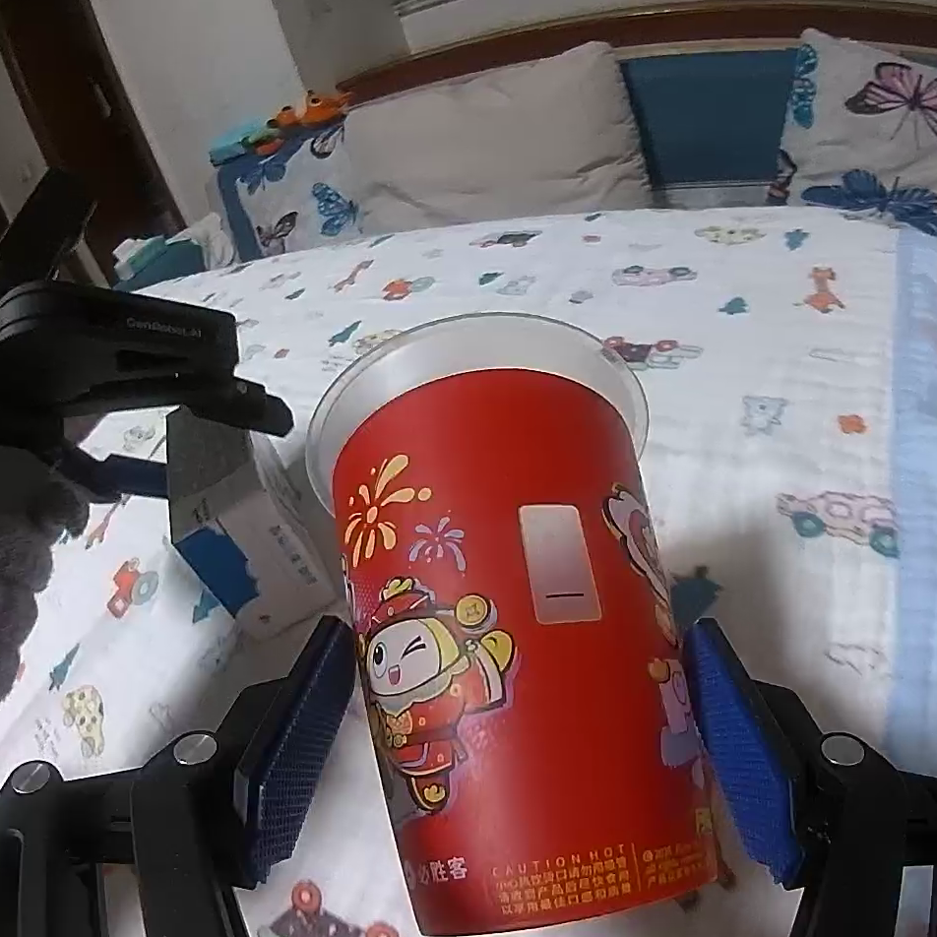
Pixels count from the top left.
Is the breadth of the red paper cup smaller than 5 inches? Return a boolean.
True
